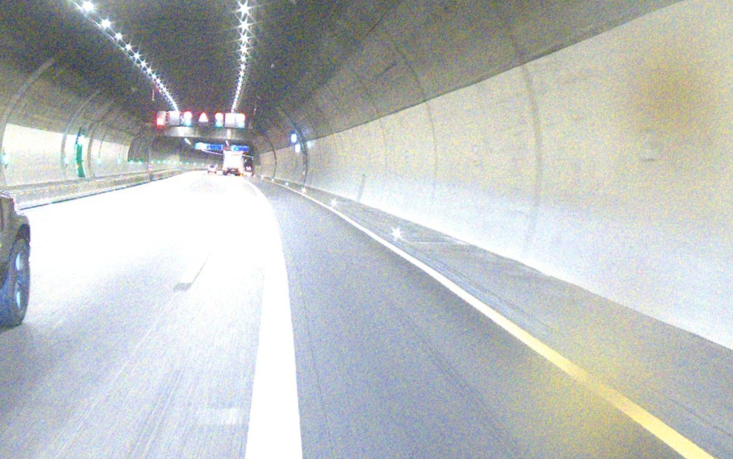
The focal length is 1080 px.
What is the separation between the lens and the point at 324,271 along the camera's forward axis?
49.4 feet

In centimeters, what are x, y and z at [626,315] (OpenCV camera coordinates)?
(251, 78, 1060)

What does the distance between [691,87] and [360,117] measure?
105 feet

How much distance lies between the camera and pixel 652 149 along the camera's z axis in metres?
11.9

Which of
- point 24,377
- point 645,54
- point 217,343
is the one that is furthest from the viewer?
point 645,54

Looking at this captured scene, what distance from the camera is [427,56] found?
24.2 meters

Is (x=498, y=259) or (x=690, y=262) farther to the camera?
(x=498, y=259)

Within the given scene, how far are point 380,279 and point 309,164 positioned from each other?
204 feet

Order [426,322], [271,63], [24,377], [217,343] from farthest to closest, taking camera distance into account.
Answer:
[271,63], [426,322], [217,343], [24,377]

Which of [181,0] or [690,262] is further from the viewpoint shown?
[181,0]

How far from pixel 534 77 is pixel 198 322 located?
801 centimetres

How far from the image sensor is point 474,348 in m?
9.01

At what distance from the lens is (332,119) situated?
53.4 m

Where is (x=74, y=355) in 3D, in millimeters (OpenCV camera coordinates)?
(-2252, 926, 8279)

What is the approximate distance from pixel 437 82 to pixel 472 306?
13405 mm

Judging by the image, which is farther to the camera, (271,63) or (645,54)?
(271,63)

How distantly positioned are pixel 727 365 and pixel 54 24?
40.8 meters

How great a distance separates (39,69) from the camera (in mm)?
51362

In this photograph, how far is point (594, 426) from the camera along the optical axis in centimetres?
659

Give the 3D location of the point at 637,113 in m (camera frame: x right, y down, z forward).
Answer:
(3.04, -1.25, 12.21)

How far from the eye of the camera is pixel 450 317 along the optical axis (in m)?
10.8

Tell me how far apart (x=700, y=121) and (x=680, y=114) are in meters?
0.54

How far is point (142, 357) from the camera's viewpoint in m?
8.46
